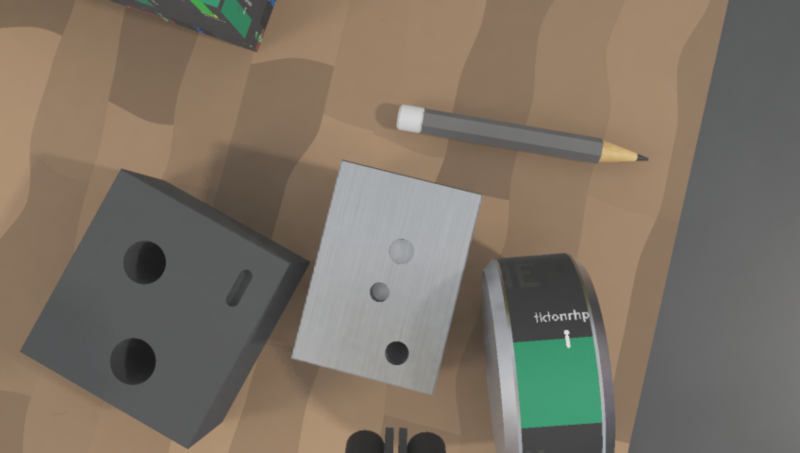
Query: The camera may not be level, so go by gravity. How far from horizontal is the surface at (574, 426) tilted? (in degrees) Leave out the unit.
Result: 14
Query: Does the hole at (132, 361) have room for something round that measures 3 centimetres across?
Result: No.
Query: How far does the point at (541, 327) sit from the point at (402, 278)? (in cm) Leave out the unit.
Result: 5
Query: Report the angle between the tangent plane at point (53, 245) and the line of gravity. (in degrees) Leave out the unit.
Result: 90
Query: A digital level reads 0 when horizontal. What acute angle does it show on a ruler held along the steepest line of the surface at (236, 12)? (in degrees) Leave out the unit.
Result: 90
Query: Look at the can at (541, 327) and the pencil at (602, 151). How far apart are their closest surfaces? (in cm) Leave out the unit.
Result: 5
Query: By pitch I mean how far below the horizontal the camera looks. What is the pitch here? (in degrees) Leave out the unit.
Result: 86
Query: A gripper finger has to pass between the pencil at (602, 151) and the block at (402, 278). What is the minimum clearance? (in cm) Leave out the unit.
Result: 2
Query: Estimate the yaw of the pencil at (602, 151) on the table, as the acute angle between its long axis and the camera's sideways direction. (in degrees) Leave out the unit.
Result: 10
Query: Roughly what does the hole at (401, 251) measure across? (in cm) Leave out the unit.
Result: 1
